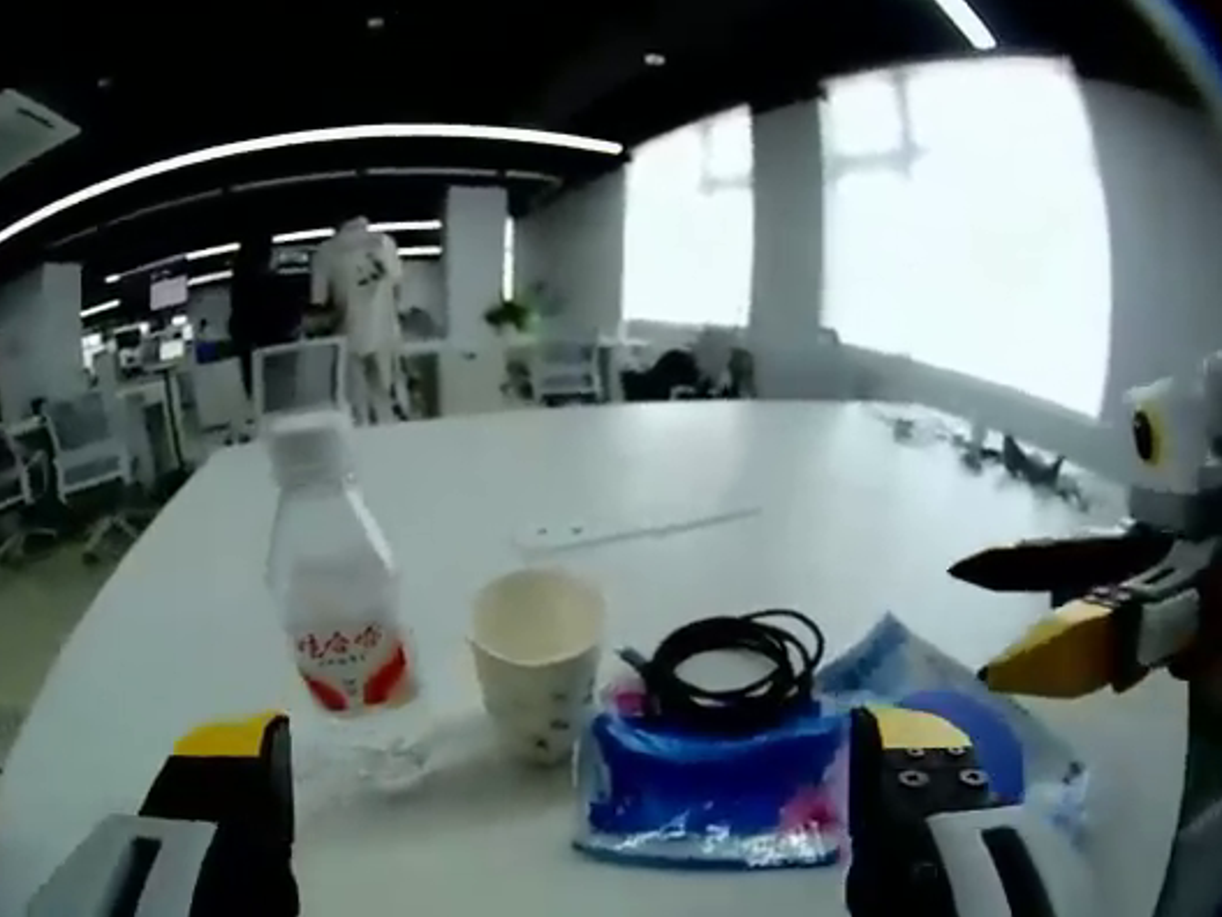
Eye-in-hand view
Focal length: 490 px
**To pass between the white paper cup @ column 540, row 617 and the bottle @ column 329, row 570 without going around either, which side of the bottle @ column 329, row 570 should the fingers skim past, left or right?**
Right

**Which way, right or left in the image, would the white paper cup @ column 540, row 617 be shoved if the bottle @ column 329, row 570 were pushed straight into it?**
Right

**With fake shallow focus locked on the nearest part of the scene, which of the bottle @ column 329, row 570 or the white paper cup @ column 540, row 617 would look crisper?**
The bottle

